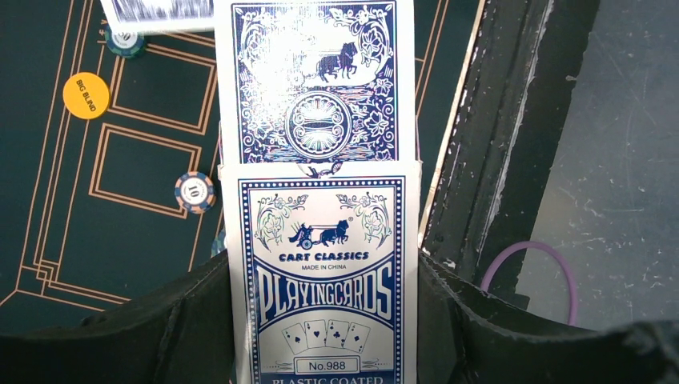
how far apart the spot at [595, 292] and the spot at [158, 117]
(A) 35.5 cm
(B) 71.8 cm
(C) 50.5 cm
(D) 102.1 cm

(C)

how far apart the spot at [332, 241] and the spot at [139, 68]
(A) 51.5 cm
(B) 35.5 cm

(B)

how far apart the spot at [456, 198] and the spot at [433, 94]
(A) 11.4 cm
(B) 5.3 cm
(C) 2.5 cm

(A)

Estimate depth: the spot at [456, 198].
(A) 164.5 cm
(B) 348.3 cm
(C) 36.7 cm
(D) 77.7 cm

(C)

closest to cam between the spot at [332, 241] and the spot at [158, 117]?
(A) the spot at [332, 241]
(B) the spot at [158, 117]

(A)

